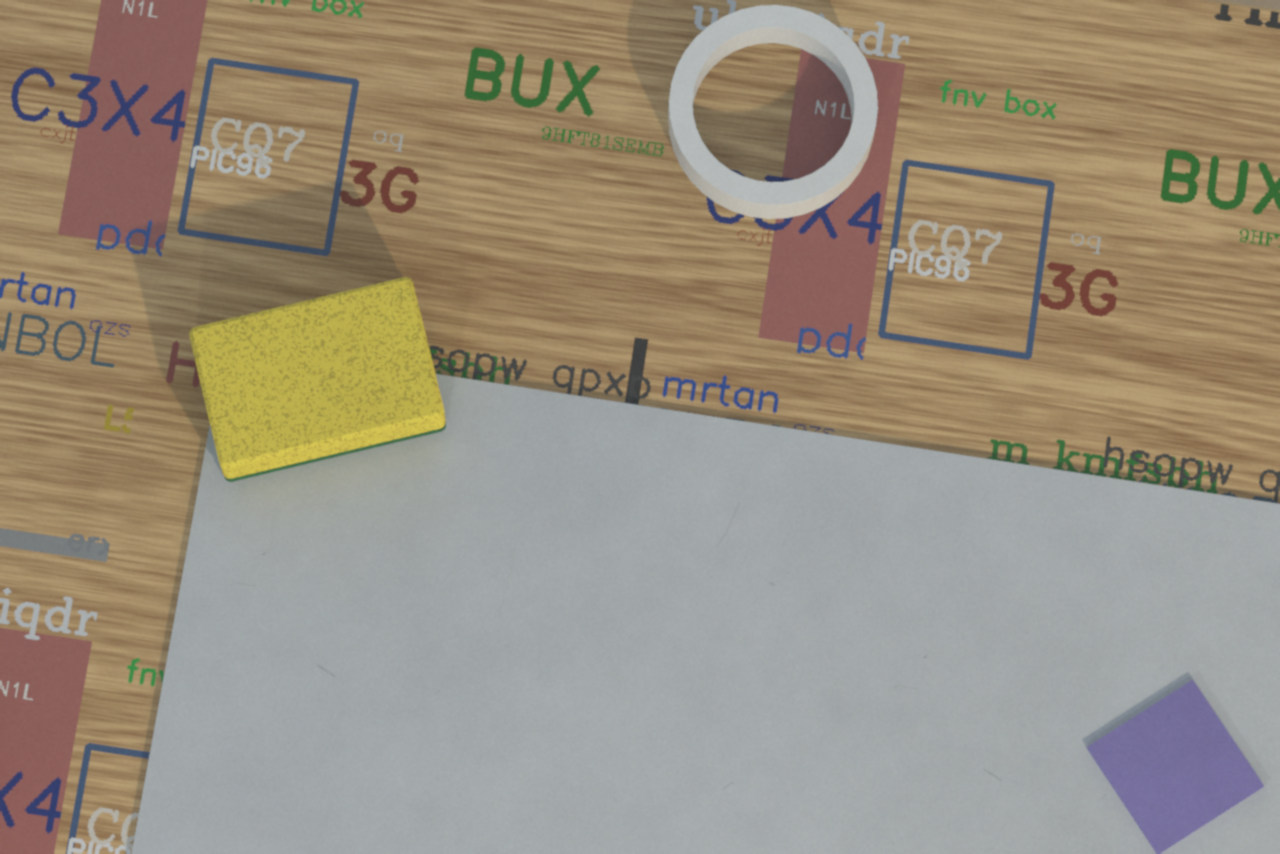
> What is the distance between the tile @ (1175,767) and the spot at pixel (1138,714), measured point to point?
0.1 ft
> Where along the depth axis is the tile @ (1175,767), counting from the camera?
7.0 ft
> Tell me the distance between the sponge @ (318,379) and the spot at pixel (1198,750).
1.4 ft
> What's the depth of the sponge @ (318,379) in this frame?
7.0 ft
